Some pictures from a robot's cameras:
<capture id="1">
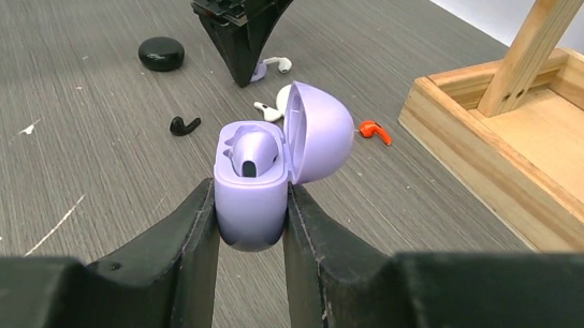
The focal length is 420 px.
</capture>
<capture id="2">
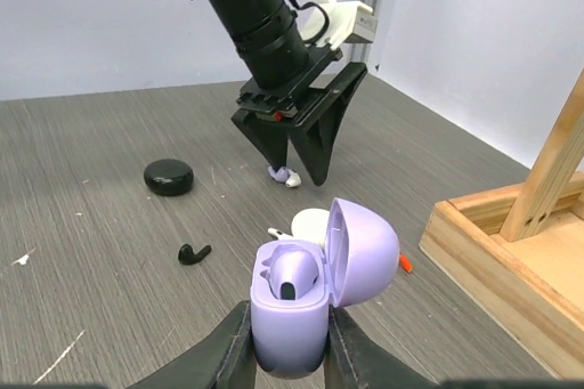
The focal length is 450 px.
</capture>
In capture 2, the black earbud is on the left.
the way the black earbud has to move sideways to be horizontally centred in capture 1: right.
